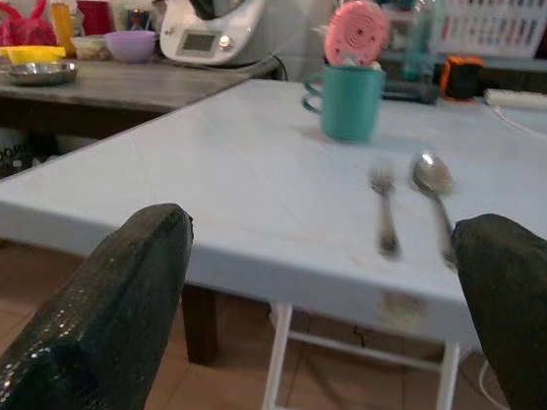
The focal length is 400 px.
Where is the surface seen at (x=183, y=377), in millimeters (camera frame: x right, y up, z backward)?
(-236, -449, -1041)

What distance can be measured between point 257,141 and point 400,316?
1.050 ft

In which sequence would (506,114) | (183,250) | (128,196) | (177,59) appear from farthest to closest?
(177,59) → (506,114) → (128,196) → (183,250)

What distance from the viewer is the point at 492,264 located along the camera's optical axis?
84 millimetres

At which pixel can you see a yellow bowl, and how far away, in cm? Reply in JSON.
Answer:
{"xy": [29, 54], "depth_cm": 92.6}

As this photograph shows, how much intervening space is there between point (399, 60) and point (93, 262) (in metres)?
0.927

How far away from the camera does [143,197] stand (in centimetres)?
35.7

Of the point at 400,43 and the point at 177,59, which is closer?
the point at 400,43

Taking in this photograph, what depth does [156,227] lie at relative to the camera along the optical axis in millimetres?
83

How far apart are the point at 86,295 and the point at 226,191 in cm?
31.3

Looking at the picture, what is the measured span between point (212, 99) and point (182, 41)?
16.80 inches

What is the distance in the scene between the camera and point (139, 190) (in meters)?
0.370

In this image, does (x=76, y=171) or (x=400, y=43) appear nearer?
(x=76, y=171)

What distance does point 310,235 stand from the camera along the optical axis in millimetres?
309

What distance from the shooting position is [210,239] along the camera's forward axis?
0.298 meters

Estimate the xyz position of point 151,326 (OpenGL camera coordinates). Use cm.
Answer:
(-2.3, -2.3, -7.7)

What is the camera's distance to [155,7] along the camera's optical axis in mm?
1288

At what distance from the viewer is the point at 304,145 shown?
50.8 centimetres
